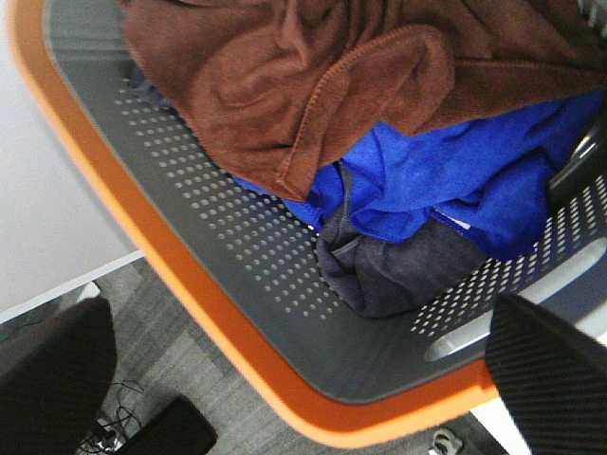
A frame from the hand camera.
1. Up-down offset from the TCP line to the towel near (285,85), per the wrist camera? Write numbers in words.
Three centimetres up
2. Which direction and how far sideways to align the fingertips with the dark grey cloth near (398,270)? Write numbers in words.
Eight centimetres to the right
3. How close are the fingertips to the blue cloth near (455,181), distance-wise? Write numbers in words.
Twenty-one centimetres
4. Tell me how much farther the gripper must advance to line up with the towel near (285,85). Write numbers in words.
Twenty-five centimetres
